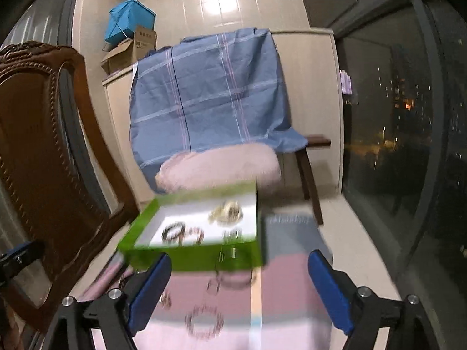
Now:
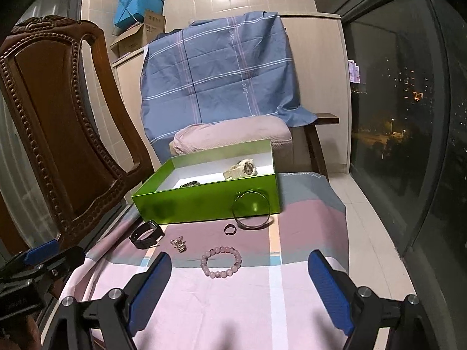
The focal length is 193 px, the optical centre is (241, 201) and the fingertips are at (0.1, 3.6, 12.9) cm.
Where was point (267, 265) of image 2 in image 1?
[248, 327]
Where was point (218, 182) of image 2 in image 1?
[201, 239]
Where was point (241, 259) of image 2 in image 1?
[223, 320]
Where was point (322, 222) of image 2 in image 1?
[305, 281]
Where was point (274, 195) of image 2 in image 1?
[257, 250]
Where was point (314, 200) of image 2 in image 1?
[299, 254]
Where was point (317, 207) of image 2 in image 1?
[301, 263]
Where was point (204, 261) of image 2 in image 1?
[188, 321]
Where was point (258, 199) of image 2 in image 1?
[241, 257]
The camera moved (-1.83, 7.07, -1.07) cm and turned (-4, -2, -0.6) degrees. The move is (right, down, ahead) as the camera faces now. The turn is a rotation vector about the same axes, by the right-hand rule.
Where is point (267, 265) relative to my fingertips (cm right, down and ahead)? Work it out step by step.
In image 1: (248, 327)
Lens distortion: too large to triangulate
Depth ~ 23.7 cm
Right of the camera ~ 3.4 cm
Down from the camera ~ 8.2 cm
From the fingertips = (right, down, depth) - fingertips = (3.4, 8.2, 23.7) - (0.1, 3.6, 12.9) = (3.3, 4.6, 10.8) cm
Between the fingers? no
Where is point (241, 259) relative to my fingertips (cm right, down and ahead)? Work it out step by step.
In image 1: (223, 320)
Lens distortion: too large to triangulate
Depth ~ 25.2 cm
Right of the camera ~ 0.0 cm
Down from the camera ~ 7.8 cm
From the fingertips = (right, down, depth) - fingertips = (0.0, 7.8, 25.2) - (0.1, 3.6, 12.9) = (-0.1, 4.2, 12.3) cm
Between the fingers? no
